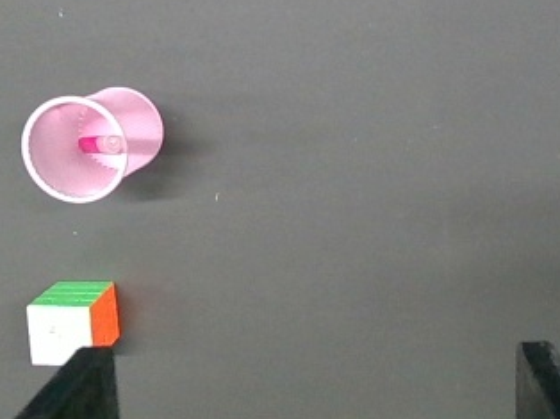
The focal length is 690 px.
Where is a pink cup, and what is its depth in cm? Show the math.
Location: (74, 129)
Opposite edges: (23, 159), (163, 132)
Size in pixels = √((163 - 23)² + (159 - 132)²) = 143 px
Actual size ≈ 12.3 cm
Depth = focal length · actual size / size in pixels = 690 · 12.3 / 143 = 59.3 cm
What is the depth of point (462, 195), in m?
0.650
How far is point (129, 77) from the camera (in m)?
0.653
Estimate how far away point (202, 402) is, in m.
0.706
